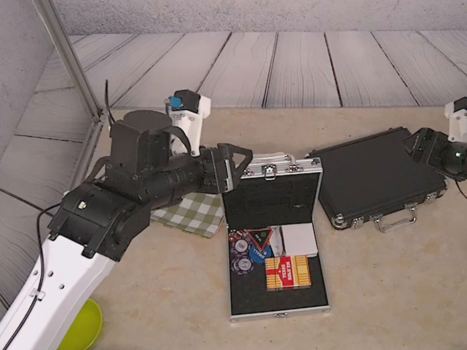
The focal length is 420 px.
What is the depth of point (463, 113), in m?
0.770
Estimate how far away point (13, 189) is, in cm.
86.5
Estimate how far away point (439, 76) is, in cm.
119.5
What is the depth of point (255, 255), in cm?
91.8
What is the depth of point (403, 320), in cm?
85.0
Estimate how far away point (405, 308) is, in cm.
86.7
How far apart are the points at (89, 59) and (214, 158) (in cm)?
75.2
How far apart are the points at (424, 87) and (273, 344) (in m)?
0.818
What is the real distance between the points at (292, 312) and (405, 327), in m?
0.228
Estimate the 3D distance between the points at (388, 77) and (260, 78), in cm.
36.6
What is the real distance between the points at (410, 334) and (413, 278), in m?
0.117
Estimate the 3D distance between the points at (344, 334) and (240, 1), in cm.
78.2
